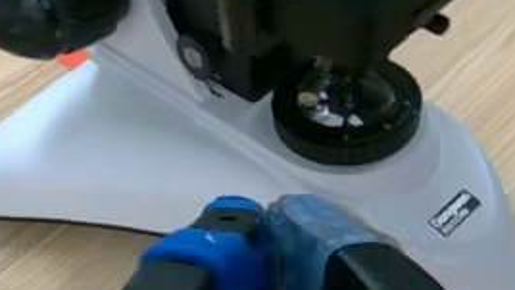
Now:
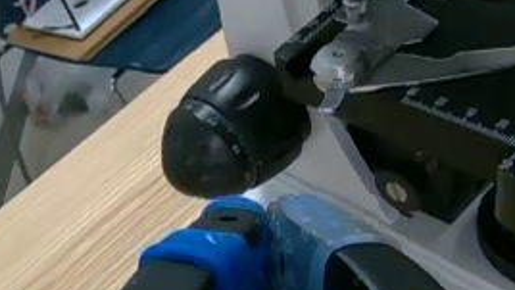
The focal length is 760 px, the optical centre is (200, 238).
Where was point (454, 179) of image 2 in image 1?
[249, 52]
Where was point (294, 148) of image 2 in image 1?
[110, 15]
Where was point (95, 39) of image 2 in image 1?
out of view
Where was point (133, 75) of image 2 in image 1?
hidden
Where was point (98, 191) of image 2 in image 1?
out of view
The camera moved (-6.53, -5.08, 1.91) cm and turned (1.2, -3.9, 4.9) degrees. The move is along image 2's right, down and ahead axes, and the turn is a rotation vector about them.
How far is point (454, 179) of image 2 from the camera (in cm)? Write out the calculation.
In image 1: (249, 52)
Lens distortion: small
Without the rotation = (249, 52) rotated by (-1.2, 3.9, -4.9) degrees = (285, 62)
Shift in x = 285 − 454 = -169 px
Pixels from centre = 285 − 200 = 85 px
Depth = (focal length × move right − pixels from centre × move ahead) / shift = (760 × (-6.53) − 85 × 1.91) / (-169) = (-4962.8 − 162.35) / (-169) = -5125.15 / (-169) = 30.3 cm
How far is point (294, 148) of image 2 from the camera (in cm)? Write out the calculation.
In image 1: (110, 15)
Lens distortion: small
Without the rotation = (110, 15) rotated by (-1.2, 3.9, -4.9) degrees = (145, 40)
Shift in x = 145 − 294 = -149 px
Pixels from centre = 145 − 200 = -55 px
Depth = (focal length × move right − pixels from centre × move ahead) / shift = (760 × (-6.53) − (-55) × 1.91) / (-149) = (-4962.8 − (-105.05)) / (-149) = -4857.75 / (-149) = 32.6 cm
